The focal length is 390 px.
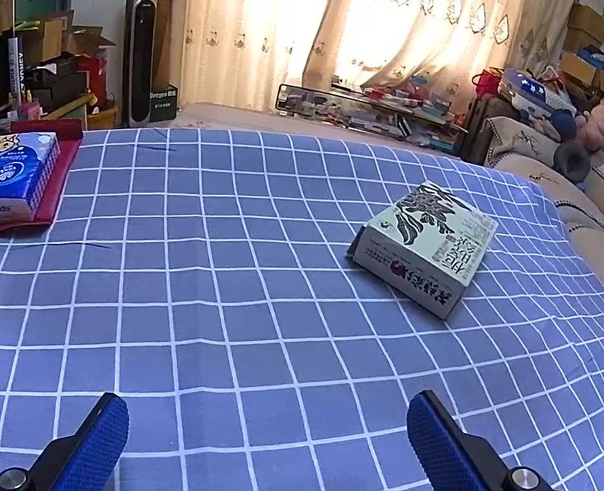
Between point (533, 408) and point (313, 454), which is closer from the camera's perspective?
point (313, 454)

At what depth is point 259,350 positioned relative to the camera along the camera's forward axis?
17.5 centimetres

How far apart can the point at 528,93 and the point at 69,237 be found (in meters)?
2.442

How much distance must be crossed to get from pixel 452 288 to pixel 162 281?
0.161 m

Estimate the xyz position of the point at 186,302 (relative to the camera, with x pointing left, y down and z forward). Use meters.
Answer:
(0.058, 0.028, 0.189)

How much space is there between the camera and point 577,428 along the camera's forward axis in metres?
0.169

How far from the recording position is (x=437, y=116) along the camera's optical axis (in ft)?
7.789

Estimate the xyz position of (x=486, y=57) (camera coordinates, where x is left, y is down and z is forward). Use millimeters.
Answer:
(-1346, -1391, 2351)

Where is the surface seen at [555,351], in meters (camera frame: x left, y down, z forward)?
(-0.176, 0.065, 0.219)

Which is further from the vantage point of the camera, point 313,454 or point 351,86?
point 351,86

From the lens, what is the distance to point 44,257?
0.192 metres

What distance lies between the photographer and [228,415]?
0.472 ft

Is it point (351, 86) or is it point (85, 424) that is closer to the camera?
point (85, 424)

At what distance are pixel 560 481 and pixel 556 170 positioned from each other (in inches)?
86.42

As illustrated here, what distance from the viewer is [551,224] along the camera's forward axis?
0.394m

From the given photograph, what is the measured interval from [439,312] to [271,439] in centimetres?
12.9

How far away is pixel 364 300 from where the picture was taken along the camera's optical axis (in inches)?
8.62

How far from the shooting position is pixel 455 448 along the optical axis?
7.9cm

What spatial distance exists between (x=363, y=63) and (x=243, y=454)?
276.1cm

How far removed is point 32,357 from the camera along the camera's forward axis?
0.456 feet

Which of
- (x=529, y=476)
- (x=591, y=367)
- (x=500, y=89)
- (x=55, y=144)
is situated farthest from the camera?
(x=500, y=89)

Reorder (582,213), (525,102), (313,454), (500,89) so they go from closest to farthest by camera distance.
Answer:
(313,454), (582,213), (525,102), (500,89)

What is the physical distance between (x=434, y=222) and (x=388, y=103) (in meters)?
2.352
